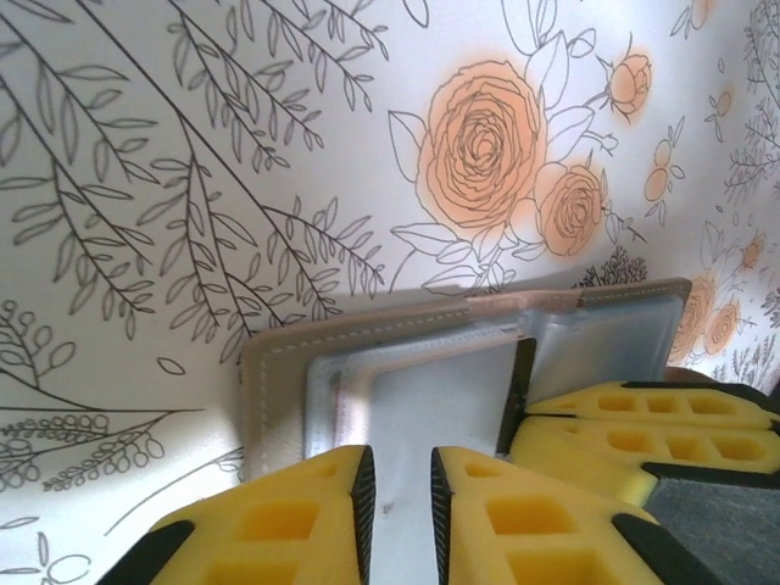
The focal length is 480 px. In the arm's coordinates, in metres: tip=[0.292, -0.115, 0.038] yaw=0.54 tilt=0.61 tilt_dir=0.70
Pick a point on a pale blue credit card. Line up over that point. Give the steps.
Pale blue credit card: at (427, 390)
Where the gripper would land: (361, 426)
Error right in the picture: about 0.018 m
Error up in the picture: about 0.003 m
Picture right, in the arm's axes = (cos(yaw), sin(yaw)) = (cos(0.54), sin(0.54)) = (0.858, 0.514)
Picture up, in the arm's axes = (-sin(yaw), cos(yaw)) = (-0.514, 0.858)
Move = error right * picture right + error up * picture up = 0.018 * (0.858, 0.514) + 0.003 * (-0.514, 0.858) = (0.014, 0.012) m
Goal = tip + move = (0.292, -0.115) + (0.014, 0.012) = (0.306, -0.103) m
Length of the move = sqrt(0.014^2 + 0.012^2) = 0.018 m
Lined up already (within 0.02 m)? 0.018 < 0.02, so yes
